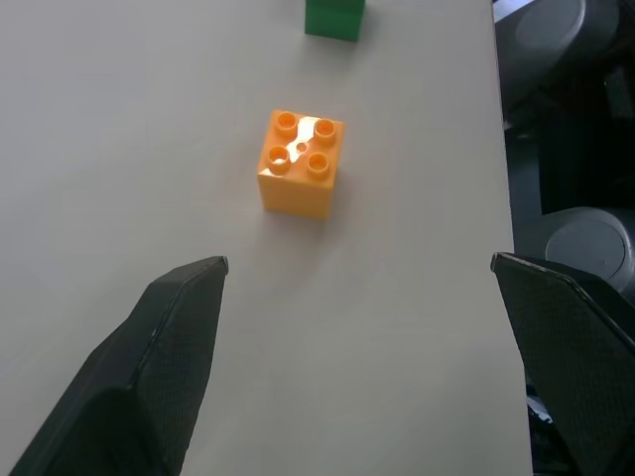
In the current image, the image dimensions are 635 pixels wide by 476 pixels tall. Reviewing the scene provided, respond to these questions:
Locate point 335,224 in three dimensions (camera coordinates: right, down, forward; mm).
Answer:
(9, -7, 184)

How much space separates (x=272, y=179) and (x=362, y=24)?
5.11 inches

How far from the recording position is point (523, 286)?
89 mm

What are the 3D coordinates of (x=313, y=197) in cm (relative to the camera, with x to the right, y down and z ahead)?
(-0.2, -1.8, 16.6)

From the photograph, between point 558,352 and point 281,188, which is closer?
point 558,352

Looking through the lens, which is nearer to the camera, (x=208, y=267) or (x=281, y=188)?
(x=208, y=267)

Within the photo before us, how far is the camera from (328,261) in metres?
0.178

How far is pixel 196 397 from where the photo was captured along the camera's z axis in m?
0.079

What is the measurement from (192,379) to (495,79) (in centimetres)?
22.8

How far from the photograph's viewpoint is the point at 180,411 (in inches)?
2.73

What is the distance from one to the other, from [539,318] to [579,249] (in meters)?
0.310

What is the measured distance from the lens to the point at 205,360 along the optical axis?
0.085 m

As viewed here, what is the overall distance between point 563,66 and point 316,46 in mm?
286

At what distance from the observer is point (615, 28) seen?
1.124ft

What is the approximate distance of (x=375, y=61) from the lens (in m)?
0.219

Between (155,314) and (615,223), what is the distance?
0.367 metres

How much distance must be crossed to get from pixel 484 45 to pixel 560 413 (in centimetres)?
22.1

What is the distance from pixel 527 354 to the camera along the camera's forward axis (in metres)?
0.087

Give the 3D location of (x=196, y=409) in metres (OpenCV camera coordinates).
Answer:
(-0.025, 0.035, 0.080)

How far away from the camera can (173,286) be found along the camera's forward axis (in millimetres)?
75
